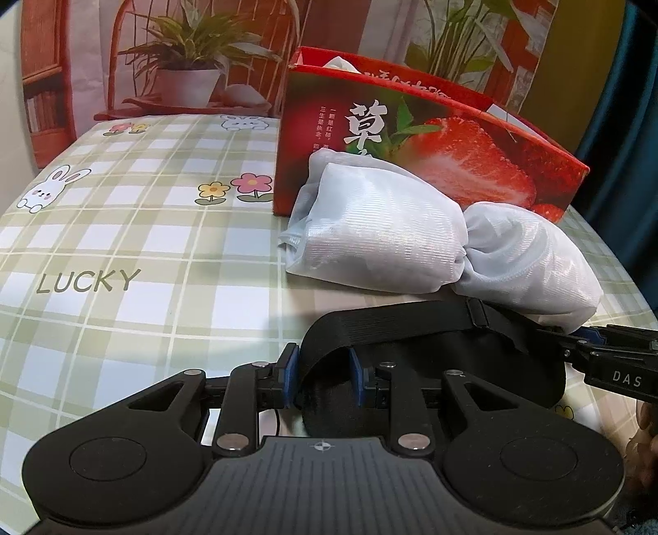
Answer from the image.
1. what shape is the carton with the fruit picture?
rectangular, boxy
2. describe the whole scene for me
A black gripper is at a table covered with a green and white checked cloth printed with bunnies, flowers and the word LUCKY. A red box with strawberry pictures stands toward the back, with a bundled white fabric item and a soft black item with a strap closer to the gripper. Behind the table is a backdrop showing potted plants and a chair, with a dark blue curtain on the right.
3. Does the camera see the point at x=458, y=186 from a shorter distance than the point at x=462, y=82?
Yes.
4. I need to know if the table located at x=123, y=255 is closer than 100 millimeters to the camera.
No.
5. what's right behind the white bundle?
the red strawberry box
